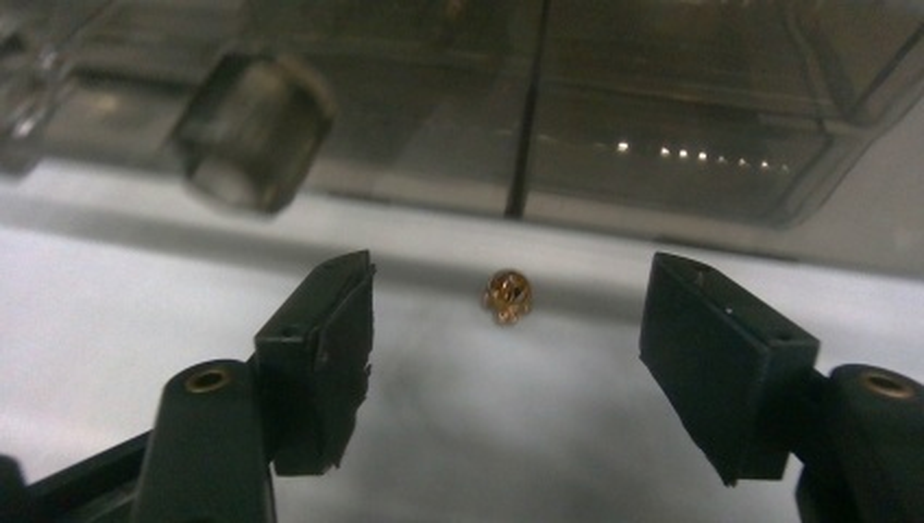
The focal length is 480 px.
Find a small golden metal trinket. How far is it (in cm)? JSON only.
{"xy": [506, 297], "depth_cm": 12.1}
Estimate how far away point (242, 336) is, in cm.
12.0
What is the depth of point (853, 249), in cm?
13.9
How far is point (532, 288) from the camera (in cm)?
13.0
